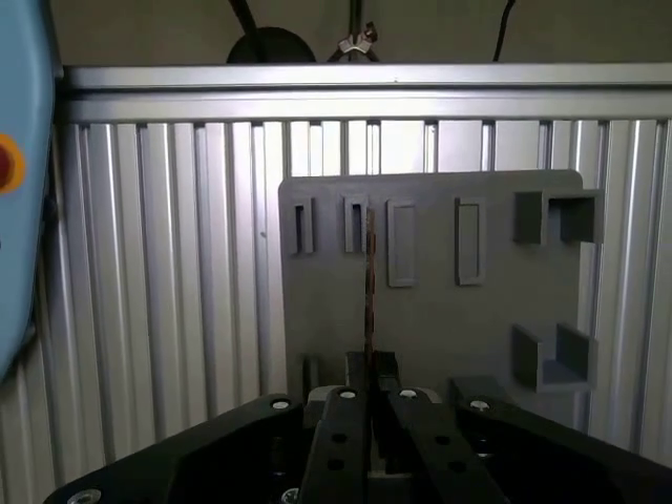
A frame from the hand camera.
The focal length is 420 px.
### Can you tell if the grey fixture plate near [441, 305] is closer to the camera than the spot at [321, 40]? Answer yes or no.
Yes.

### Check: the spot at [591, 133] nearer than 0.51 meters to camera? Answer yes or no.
Yes.

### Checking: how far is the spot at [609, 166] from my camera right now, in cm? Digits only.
28.5

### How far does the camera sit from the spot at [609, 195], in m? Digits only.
0.287

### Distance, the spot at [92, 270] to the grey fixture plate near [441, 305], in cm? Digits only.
24.9

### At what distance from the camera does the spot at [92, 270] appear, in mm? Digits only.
295

